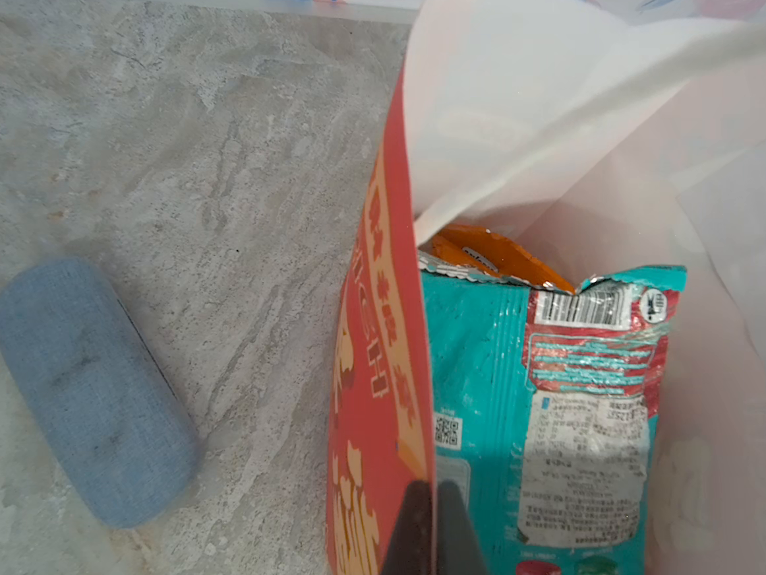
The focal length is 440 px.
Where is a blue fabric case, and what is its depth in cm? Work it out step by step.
Position in the image: (113, 419)
Edges: (24, 272), (164, 507)
Apparent size = √((164 − 24)² + (507 − 272)²) = 274 px
Real size ≈ 15.6 cm
Distance = focal length × real size / apparent size = 440 × 15.6 / 274 = 25.1 cm
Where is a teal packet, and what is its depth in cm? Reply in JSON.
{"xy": [548, 364], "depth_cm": 16.3}
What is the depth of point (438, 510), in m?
0.082
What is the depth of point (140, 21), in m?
0.387
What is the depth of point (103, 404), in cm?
24.9
